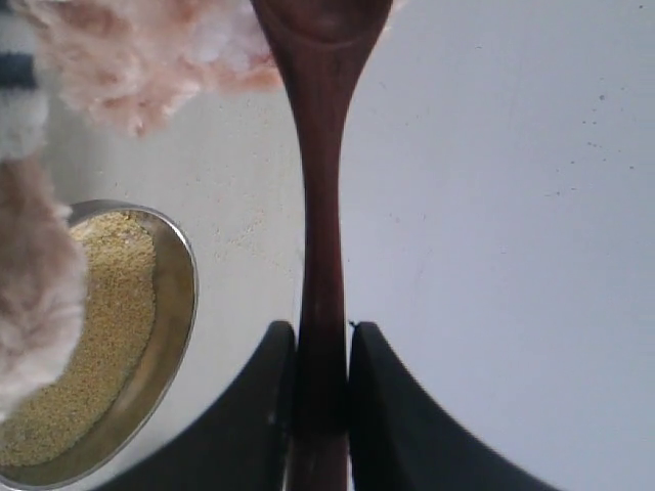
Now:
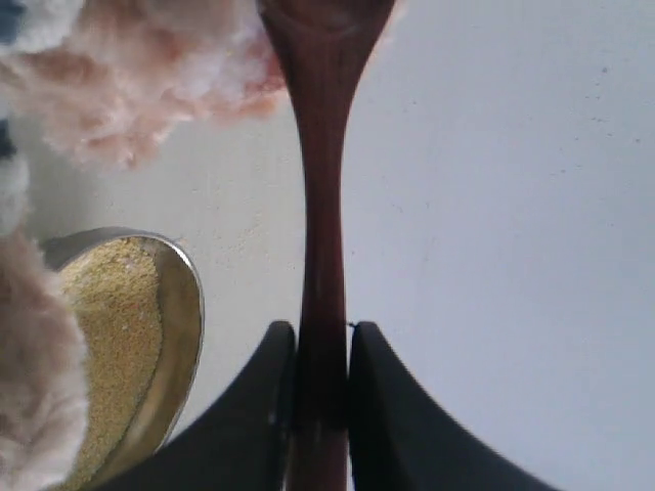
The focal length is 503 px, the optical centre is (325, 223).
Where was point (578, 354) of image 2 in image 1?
[564, 375]
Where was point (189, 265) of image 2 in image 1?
[187, 248]
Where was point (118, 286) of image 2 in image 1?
[116, 261]
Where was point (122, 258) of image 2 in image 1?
[122, 233]
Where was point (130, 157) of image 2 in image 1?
[140, 125]
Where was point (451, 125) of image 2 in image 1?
[452, 140]
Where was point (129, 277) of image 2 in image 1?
[128, 253]
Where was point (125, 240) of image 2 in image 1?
[126, 216]
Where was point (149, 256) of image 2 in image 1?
[149, 234]
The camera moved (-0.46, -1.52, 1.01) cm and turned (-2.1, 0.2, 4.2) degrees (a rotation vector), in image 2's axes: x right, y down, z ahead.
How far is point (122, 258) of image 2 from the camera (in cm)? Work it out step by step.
Match in image 1: (122, 233)
Lens distortion: small
Without the rotation = (122, 233) rotated by (2.1, -0.2, -4.2) degrees = (121, 229)
Shift in y = 229 - 258 = -29 px
Pixels from centre = 229 - 223 = 6 px
Depth = (focal length · move down - pixels from centre · move ahead) / shift = (503 · (-1.52) - 6 · 1.01) / (-29) = (-764.56 - 6.06) / (-29) = -770.62 / (-29) = 26.6 cm
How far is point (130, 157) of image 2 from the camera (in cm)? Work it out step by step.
Match in image 1: (140, 125)
Lens distortion: small
Without the rotation = (140, 125) rotated by (2.1, -0.2, -4.2) degrees = (129, 120)
Shift in y = 120 - 157 = -37 px
Pixels from centre = 120 - 223 = -103 px
Depth = (focal length · move down - pixels from centre · move ahead) / shift = (503 · (-1.52) - (-103) · 1.01) / (-37) = (-764.56 - (-104.03)) / (-37) = -660.53 / (-37) = 17.9 cm
